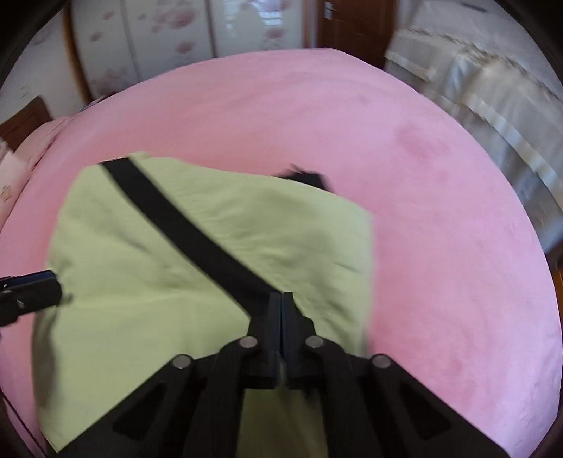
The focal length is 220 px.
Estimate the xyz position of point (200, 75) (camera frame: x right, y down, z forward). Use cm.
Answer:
(-26.8, -54.6, 51.0)

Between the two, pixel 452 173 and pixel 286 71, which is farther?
pixel 286 71

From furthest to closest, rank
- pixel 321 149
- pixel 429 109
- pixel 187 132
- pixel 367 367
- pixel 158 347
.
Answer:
1. pixel 429 109
2. pixel 187 132
3. pixel 321 149
4. pixel 158 347
5. pixel 367 367

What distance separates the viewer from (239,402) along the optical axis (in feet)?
0.164

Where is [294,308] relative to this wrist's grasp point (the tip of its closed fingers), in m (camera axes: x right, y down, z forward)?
(0.004, -0.005, -0.029)

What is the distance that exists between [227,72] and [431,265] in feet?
2.302

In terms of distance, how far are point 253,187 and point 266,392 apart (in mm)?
126

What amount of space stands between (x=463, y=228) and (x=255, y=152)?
228mm

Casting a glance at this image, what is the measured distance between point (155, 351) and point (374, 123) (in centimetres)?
34.8

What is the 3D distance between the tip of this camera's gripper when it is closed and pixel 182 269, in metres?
0.069

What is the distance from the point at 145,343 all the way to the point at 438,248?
0.226m

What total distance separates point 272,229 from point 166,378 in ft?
0.329

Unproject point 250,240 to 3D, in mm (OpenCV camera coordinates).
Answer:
(-20, -2, 134)

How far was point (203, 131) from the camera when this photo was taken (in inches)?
10.06

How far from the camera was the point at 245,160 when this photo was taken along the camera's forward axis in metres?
0.208

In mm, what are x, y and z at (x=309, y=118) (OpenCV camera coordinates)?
(37, -168, 258)

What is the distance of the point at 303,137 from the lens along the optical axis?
0.755 ft

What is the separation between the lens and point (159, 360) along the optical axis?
0.100 m

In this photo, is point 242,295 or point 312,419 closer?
point 312,419

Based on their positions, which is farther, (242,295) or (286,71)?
(286,71)

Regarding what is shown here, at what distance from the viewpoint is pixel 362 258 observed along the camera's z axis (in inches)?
4.82

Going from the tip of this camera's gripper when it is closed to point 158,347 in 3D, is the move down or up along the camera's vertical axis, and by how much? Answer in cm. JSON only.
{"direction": "down", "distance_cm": 2.7}

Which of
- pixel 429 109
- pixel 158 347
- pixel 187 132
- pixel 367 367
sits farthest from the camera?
pixel 429 109

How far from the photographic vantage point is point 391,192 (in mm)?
179

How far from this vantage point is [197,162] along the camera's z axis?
0.697ft

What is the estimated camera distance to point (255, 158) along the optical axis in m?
0.210

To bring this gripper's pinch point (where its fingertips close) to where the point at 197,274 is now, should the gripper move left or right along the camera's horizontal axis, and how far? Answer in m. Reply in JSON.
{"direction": "left", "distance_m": 0.055}
